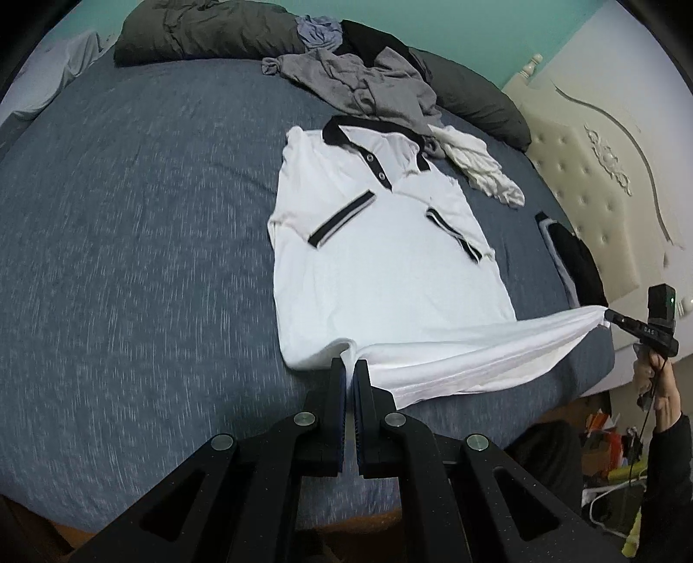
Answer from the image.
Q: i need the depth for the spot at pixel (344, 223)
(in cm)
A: 39.1 centimetres
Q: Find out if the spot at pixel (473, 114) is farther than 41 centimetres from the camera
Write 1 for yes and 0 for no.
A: 1
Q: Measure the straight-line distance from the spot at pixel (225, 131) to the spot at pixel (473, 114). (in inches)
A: 38.6 inches
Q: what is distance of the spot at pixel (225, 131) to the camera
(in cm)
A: 38.0 centimetres
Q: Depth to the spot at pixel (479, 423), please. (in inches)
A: 13.9 inches
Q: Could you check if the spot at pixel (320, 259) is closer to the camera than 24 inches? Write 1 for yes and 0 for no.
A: 1
